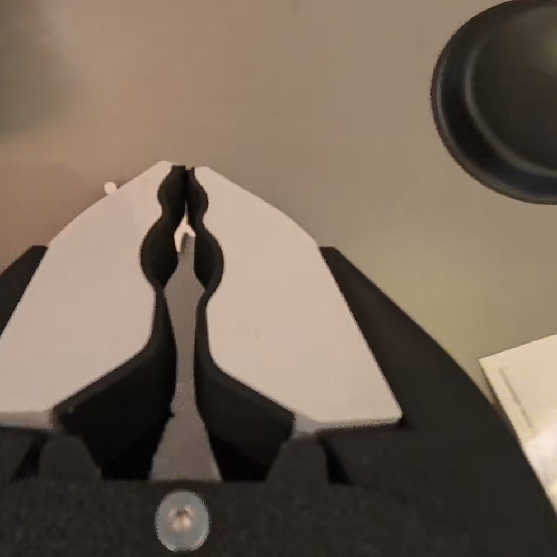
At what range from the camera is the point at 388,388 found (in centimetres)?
7.5

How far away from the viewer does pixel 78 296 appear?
78 mm

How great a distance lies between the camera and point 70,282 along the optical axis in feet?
0.263

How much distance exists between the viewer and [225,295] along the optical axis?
0.084 metres

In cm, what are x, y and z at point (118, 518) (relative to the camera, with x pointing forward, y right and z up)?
(5.1, -1.8, -2.5)

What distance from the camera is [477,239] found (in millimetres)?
210

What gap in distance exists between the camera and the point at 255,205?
4.24 inches

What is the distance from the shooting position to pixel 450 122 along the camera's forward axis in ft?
0.664

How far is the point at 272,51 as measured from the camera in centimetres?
19.7

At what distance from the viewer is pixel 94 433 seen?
6.7cm
